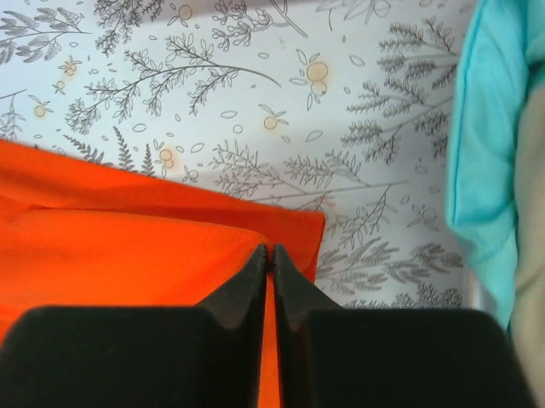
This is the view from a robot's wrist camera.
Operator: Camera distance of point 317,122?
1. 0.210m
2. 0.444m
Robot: 1
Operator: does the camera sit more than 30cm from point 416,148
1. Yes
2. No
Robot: 2
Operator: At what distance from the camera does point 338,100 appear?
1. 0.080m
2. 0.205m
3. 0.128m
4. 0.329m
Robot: 2
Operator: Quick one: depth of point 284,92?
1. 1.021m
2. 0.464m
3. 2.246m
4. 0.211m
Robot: 4
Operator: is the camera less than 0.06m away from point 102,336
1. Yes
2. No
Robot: 1
